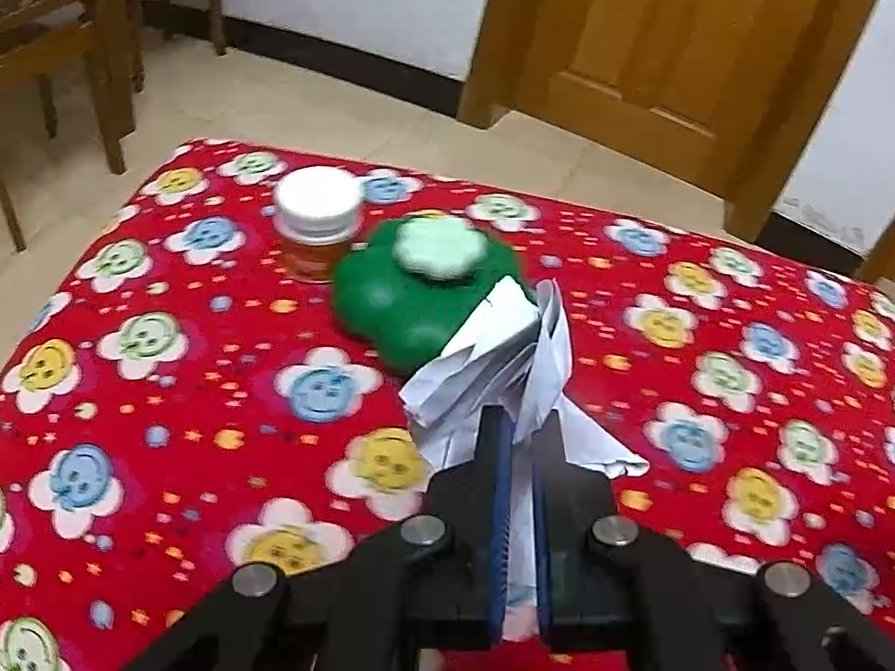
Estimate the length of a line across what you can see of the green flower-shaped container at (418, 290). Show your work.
Actual size ~ 7.2 cm
Edge pixels: (356, 336), (477, 228)
Size in the image = sqrt((477 - 356)**2 + (336 - 228)**2) = 162 px
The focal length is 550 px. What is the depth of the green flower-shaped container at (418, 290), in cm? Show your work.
Depth = focal length * actual size / size in the image = 550 * 7.2 / 162 = 24.4 cm
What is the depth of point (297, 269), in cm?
24.6
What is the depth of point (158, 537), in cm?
14.1
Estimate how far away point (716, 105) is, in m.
1.566
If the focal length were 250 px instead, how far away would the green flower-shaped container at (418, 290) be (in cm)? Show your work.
Depth = focal length * actual size / size in the image = 250 * 7.2 / 162 = 11.1 cm
